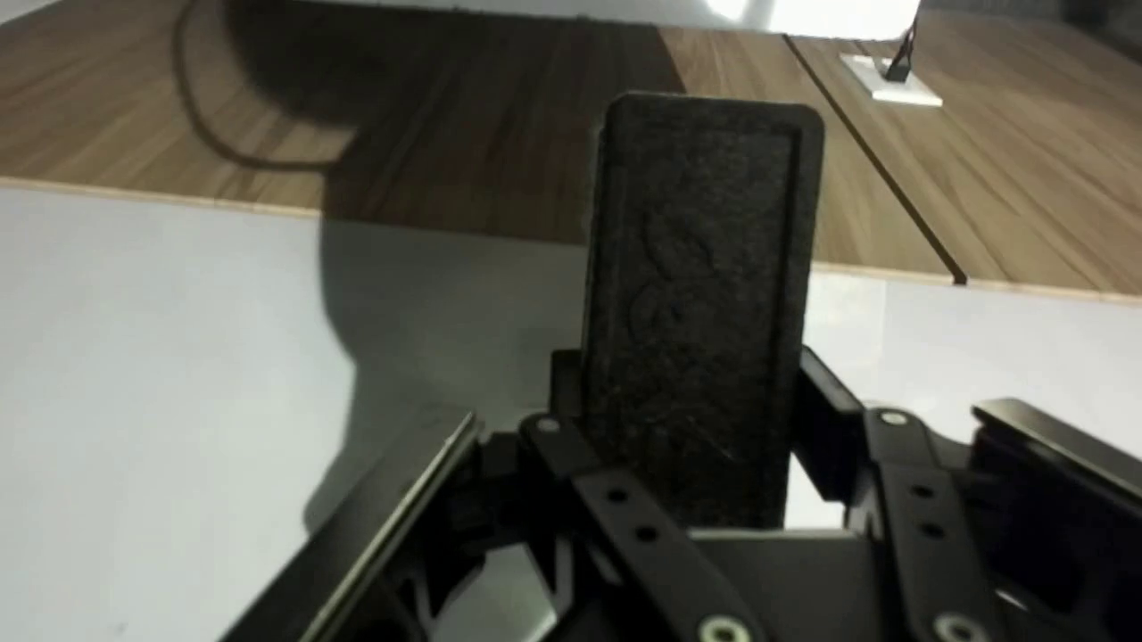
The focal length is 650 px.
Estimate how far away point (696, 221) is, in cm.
14.8
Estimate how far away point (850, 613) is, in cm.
8.2
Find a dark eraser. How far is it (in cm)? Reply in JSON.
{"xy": [706, 286], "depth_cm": 14.8}
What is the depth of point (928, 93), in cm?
73.3
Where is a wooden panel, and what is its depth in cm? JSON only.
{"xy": [1027, 178], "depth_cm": 58.8}
